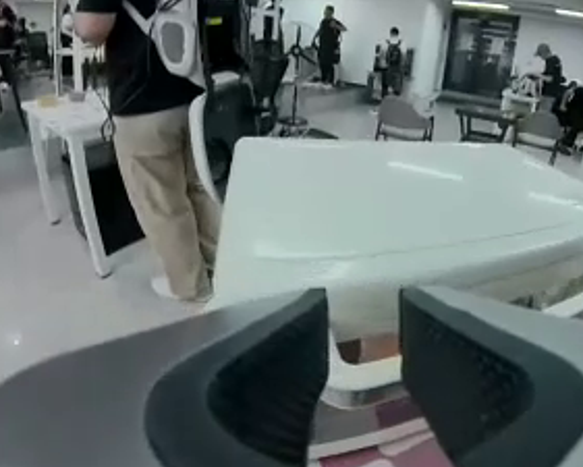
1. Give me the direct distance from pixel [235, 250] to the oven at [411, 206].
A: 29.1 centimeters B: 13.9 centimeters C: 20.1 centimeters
B
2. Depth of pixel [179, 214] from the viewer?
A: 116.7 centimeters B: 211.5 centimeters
A
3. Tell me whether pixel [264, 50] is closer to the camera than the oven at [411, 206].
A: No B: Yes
A
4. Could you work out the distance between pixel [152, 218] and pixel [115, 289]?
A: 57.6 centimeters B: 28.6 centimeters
A
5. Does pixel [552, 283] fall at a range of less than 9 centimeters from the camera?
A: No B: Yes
A
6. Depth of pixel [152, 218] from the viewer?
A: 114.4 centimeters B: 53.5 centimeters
A
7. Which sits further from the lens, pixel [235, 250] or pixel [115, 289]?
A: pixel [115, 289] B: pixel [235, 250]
A
